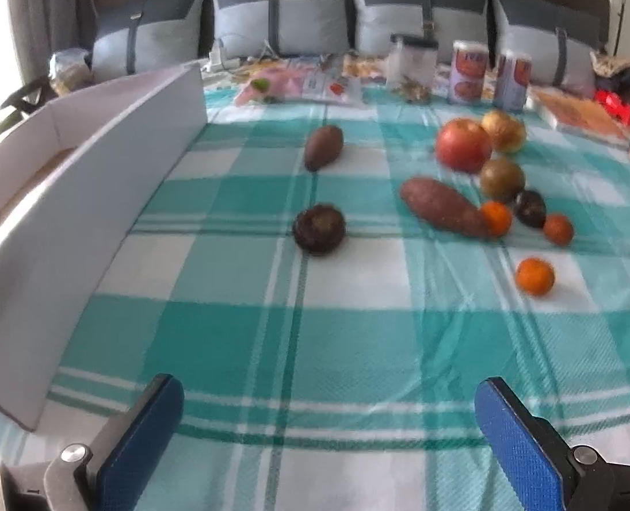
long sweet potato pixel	(442,207)
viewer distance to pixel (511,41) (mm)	1105
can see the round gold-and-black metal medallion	No.
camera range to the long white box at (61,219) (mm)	217
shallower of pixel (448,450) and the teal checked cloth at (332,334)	pixel (448,450)
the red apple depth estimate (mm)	356
